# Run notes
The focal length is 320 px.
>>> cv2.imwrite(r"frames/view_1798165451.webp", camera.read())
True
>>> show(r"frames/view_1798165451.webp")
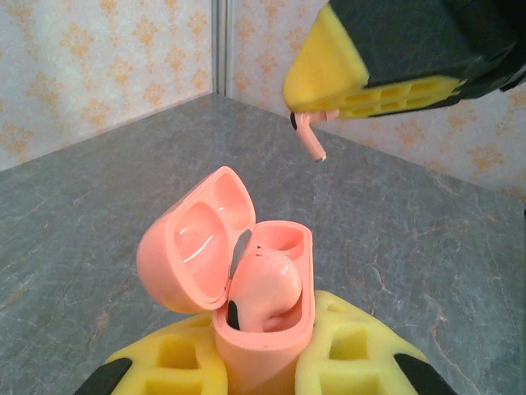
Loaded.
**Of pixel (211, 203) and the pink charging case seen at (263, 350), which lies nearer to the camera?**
pink charging case seen at (263, 350)

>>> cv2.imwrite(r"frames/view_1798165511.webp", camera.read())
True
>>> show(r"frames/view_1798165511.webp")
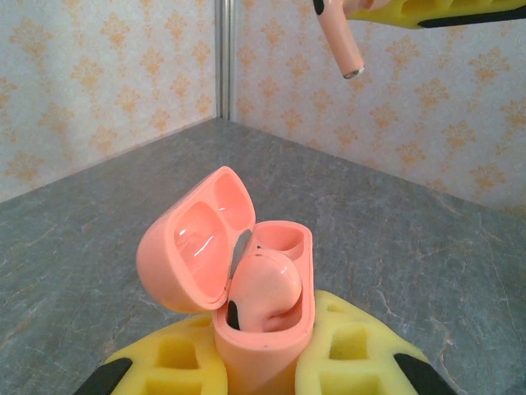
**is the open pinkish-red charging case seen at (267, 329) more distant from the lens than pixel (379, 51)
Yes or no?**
no

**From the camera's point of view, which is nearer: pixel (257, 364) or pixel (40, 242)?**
pixel (257, 364)

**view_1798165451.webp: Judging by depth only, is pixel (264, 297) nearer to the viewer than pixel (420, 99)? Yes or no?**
yes

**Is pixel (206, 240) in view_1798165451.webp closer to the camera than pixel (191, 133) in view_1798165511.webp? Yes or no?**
yes

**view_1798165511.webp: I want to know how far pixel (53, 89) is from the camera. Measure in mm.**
526

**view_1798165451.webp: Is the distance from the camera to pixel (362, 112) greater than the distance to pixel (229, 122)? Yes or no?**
no

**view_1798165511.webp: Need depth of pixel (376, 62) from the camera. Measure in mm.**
626

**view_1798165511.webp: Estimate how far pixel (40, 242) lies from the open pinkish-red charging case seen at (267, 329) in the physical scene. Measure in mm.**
479

